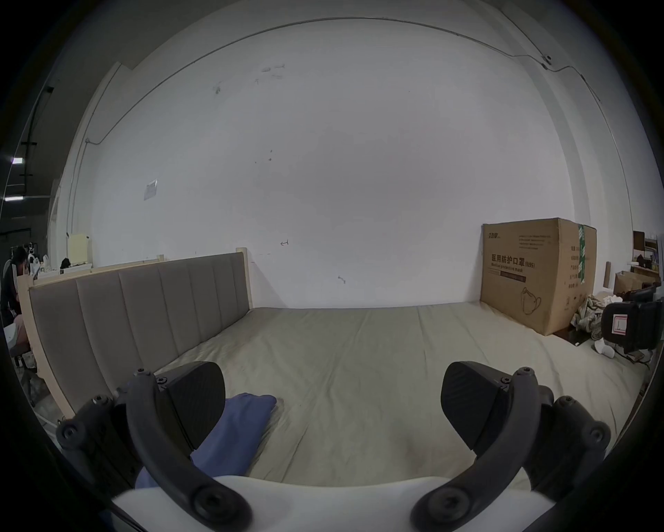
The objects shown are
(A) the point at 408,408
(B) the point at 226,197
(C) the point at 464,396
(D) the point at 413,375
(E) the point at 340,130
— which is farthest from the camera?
(B) the point at 226,197

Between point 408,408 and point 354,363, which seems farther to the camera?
point 354,363

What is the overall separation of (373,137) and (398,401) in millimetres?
1253

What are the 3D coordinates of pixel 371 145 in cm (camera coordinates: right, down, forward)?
(22.9, -71.0, 100.0)

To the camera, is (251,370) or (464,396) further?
(251,370)

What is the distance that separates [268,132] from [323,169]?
0.487 metres

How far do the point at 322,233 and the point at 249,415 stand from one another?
94.5 centimetres

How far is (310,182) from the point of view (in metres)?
1.074

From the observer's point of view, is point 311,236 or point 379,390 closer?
point 379,390

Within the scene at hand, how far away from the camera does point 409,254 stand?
1069 mm

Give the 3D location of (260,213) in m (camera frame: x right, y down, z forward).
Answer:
(-0.446, -0.327, 1.131)

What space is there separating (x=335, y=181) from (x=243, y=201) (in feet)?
1.948

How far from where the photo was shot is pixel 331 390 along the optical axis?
44.2 centimetres

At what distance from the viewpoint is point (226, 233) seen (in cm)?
117.1

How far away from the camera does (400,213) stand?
1.045 meters

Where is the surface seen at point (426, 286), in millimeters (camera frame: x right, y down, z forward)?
(560, 115, 1076)

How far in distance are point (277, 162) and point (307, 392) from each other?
119.5cm

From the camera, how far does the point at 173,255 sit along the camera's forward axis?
49.10 inches

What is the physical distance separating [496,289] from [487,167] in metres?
0.788

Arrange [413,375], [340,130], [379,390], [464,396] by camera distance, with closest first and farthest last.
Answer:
[464,396] < [379,390] < [413,375] < [340,130]

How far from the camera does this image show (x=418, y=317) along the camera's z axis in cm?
90.2

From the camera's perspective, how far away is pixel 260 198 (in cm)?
111.9

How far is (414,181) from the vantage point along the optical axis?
1006 mm
